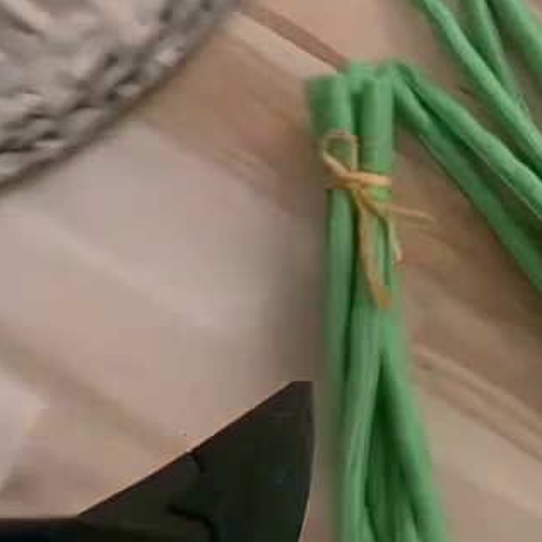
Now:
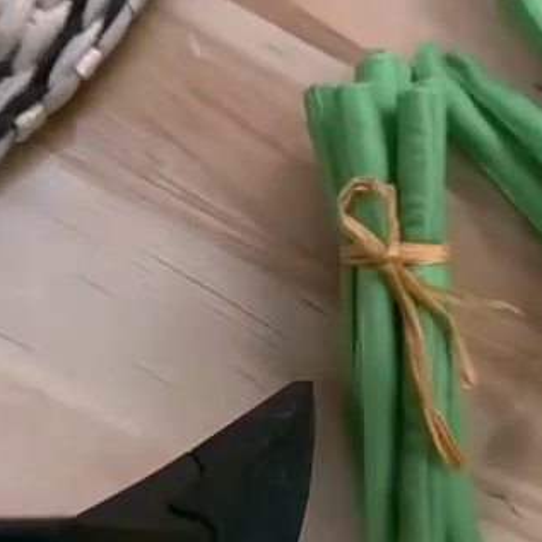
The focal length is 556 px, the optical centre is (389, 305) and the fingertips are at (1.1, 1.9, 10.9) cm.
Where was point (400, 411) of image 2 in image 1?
[353, 281]
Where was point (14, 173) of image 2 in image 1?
[115, 128]
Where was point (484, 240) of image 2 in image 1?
[421, 187]
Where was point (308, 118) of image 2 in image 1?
[306, 98]
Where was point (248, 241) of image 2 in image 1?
[262, 179]
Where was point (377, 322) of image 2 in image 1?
[341, 222]
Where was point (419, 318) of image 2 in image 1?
[369, 219]
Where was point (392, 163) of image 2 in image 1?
[357, 124]
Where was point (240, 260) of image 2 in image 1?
[257, 192]
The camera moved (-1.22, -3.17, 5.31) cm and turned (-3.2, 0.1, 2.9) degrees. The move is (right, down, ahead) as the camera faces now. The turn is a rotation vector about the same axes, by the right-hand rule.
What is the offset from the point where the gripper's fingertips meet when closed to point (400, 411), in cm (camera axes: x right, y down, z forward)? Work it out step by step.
Match in image 1: (353, 281)
Lens distortion: small
With the camera's turn undone = (353, 281) rotated by (3.2, -0.1, -2.9) degrees = (350, 252)
Parallax in y = 252 - 411 = -159 px
Pixels from centre = 252 - 305 = -53 px
Depth = (focal length × move down - pixels from centre × move ahead) / parallax = (556 × (-3.17) - (-53) × 5.31) / (-159) = (-1762.52 - (-281.43)) / (-159) = -1481.09 / (-159) = 9.3 cm
Right of the camera = (x - centre x) × depth / focal length = (400 - 389) × 9.3 / 556 = 0.2 cm
Down from the camera = (y - centre y) × depth / focal length = (411 - 305) × 9.3 / 556 = 1.8 cm
From the fingertips = (right, down, depth) - fingertips = (0.2, 1.8, 9.3) - (1.1, 1.9, 10.9) = (-0.9, -0.1, -1.6) cm
Between the fingers? yes
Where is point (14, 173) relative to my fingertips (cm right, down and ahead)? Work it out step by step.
Match in image 1: (115, 128)
Lens distortion: small
With the camera's turn undone = (115, 128) rotated by (3.2, -0.1, -2.9) degrees = (99, 108)
Parallax in x = 99 - 14 = 85 px
Pixels from centre = 99 - 389 = -290 px
Depth = (focal length × move right - pixels from centre × move ahead) / parallax = (556 × (-1.22) - (-290) × 5.31) / 85 = (-678.32 - (-1539.9)) / 85 = 861.58 / 85 = 10.1 cm
Right of the camera = (x - centre x) × depth / focal length = (14 - 389) × 10.1 / 556 = -6.8 cm
Down from the camera = (y - centre y) × depth / focal length = (173 - 305) × 10.1 / 556 = -2.4 cm
From the fingertips = (right, down, depth) - fingertips = (-6.8, -2.4, 10.1) - (1.1, 1.9, 10.9) = (-7.9, -4.3, -0.8) cm
Between the fingers? no
